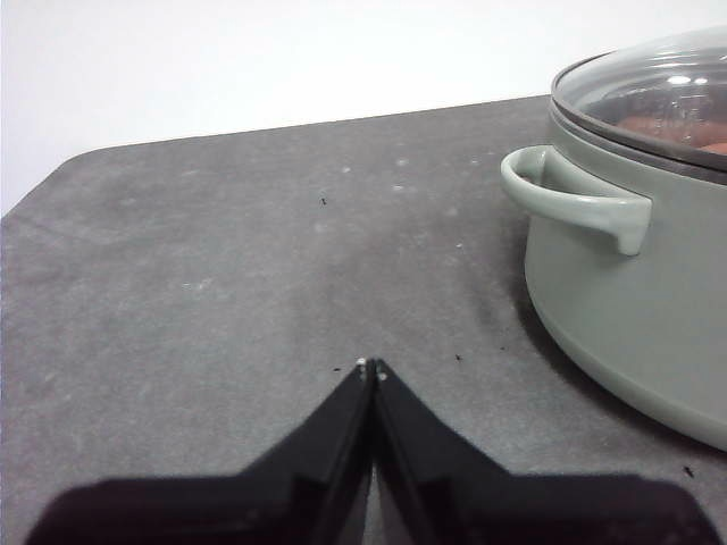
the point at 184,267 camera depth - 16.9 inches
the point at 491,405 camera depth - 10.8 inches
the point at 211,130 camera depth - 29.4 inches
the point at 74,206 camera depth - 22.2 inches
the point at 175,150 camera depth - 27.7 inches
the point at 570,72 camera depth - 11.8 inches
